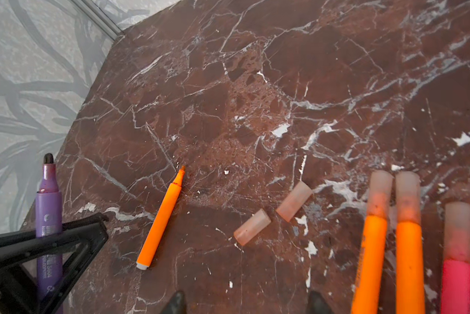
For alignment with the orange pen at 154,237, the direction of travel is left.
The pinkish pen cap at 253,226 sits 14.3 cm from the gripper's fingertips.
Taken left-right from the claw, the purple marker pen at 48,197 is located 13.8 cm to the left.
Moving straight along its axis, the tool tip reaches the level of the purple marker pen at 48,197 after 9.0 cm.
